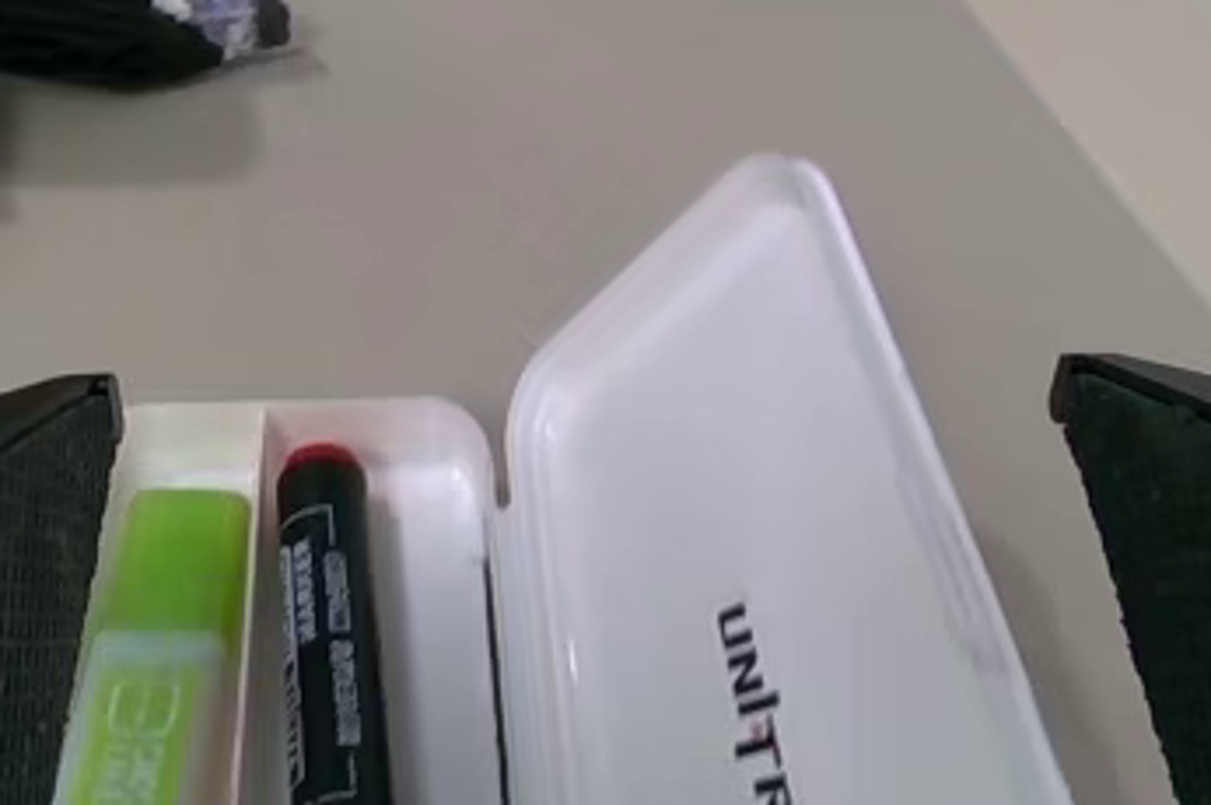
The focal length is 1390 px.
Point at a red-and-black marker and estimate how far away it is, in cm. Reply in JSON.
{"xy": [334, 677], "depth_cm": 24.6}
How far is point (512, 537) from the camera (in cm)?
27.1
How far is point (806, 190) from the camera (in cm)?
23.3
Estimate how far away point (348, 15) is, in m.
0.440
